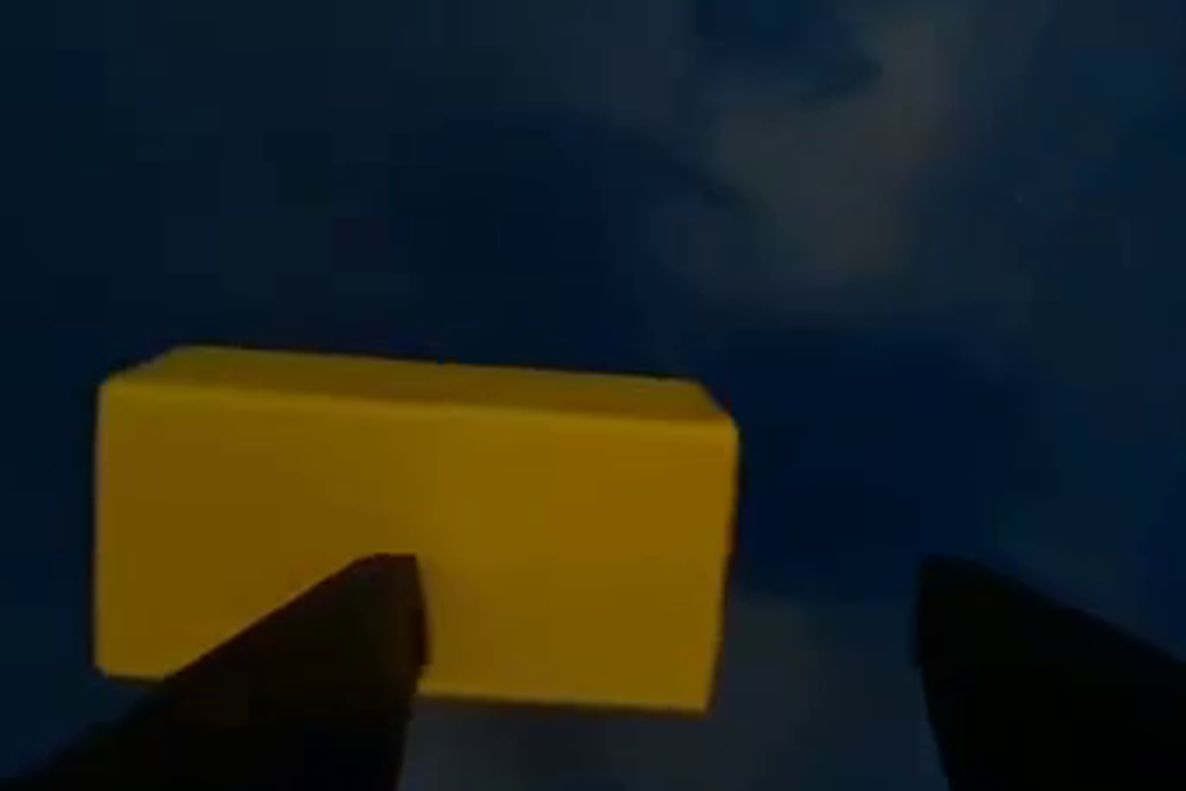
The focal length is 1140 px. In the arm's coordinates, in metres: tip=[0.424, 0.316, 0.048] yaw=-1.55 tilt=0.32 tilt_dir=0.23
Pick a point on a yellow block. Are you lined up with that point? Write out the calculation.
Yellow block: pixel (418, 526)
Spot straight below the gripper: (669, 603)
Offset right in the image: about -0.024 m
Offset up in the image: about 0.007 m
Image right, in the arm's axes = (cos(yaw), sin(yaw)) = (cos(-1.55), sin(-1.55)) = (0.021, -1.000)
Image up, in the arm's axes = (-sin(yaw), cos(yaw)) = (1.000, 0.021)
Move = offset right * image right + offset up * image up = -0.024 * (0.021, -1.000) + 0.007 * (1.000, 0.021) = (0.006, 0.024) m
New position = tip + move = (0.424, 0.316) + (0.006, 0.024) = (0.430, 0.340) m
Distance to move = sqrt(0.006^2 + 0.024^2) = 0.025 m
Lined up (within 0.02 m)? 0.025 >= 0.02, so no
